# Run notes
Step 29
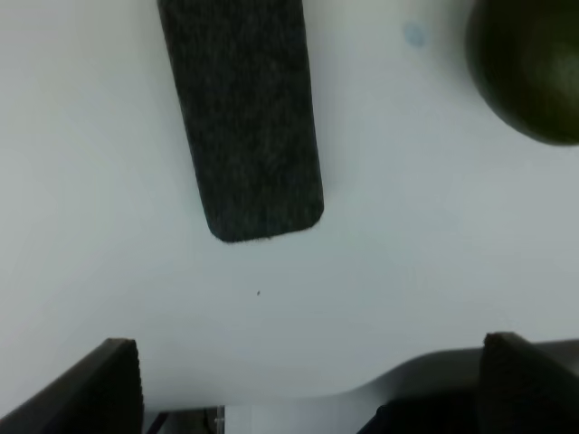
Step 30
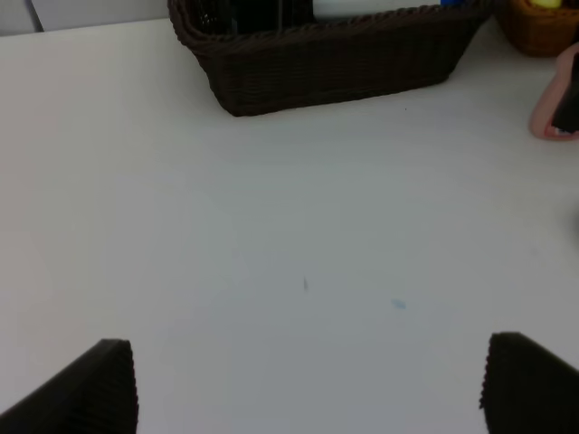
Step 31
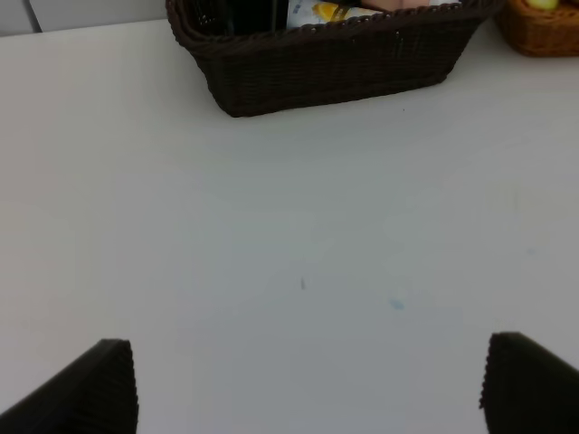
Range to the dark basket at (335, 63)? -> approx. 50.2 cm
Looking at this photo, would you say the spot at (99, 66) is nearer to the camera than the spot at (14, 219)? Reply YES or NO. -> NO
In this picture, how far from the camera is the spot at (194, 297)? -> approx. 42.7 cm
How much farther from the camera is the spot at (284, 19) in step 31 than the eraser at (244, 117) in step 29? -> 36.0 cm
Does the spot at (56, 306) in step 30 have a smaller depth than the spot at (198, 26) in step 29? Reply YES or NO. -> NO
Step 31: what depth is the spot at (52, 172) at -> approx. 50.0 cm
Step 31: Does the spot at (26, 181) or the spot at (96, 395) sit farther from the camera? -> the spot at (26, 181)
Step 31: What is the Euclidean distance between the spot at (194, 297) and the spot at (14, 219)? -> approx. 17.6 cm
